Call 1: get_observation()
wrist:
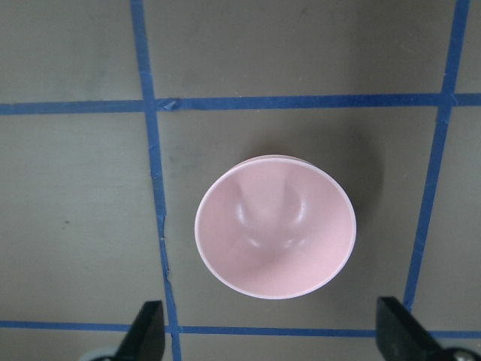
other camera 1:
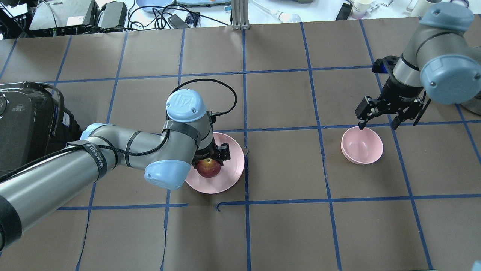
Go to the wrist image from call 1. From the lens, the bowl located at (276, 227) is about twelve inches away.
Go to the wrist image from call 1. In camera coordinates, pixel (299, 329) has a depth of fourteen inches.
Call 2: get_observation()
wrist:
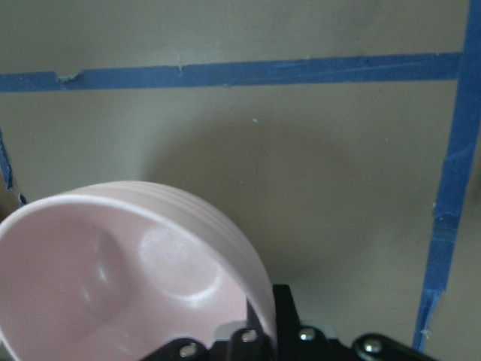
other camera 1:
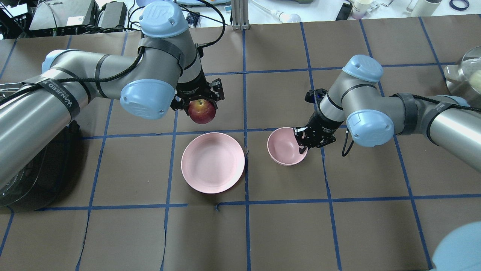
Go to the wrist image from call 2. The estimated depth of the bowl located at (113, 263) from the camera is seven inches.
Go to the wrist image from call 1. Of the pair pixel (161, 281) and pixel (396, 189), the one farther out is pixel (161, 281).
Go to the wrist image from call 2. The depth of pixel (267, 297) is five inches.
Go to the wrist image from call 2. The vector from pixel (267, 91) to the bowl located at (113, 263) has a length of five inches.
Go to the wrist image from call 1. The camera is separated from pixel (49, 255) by thirteen inches.
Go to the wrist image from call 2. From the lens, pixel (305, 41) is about five inches away.
